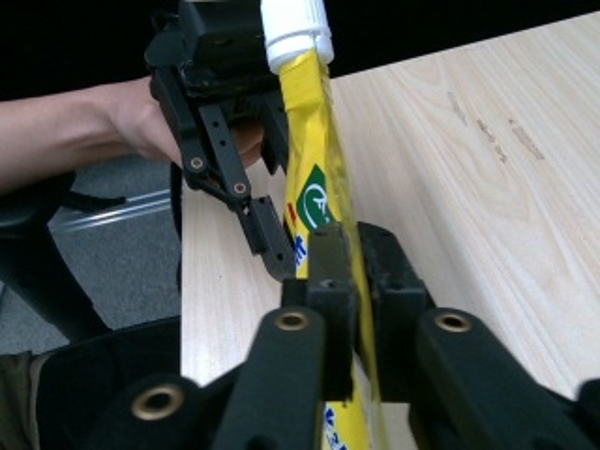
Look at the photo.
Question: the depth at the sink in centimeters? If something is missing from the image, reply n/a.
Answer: n/a

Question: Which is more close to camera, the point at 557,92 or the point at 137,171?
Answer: the point at 557,92

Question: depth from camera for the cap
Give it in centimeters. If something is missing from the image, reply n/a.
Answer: 11.6 cm

